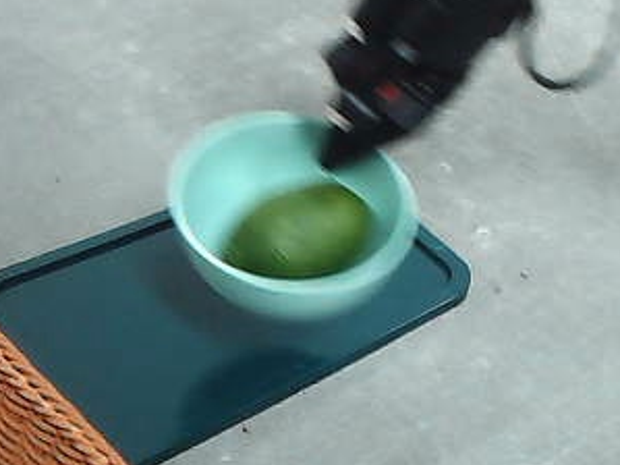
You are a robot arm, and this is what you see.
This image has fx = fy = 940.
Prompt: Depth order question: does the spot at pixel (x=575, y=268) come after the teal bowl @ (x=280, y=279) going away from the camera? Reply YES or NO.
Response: YES

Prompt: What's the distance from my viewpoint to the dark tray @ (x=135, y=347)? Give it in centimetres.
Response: 51.3cm

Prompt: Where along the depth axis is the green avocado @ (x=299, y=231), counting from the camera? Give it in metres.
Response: 0.508m

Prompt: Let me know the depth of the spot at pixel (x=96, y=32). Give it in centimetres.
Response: 76.3cm

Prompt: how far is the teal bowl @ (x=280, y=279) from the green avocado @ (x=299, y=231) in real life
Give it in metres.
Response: 0.029m

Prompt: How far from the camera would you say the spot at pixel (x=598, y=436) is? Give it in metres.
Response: 0.495m

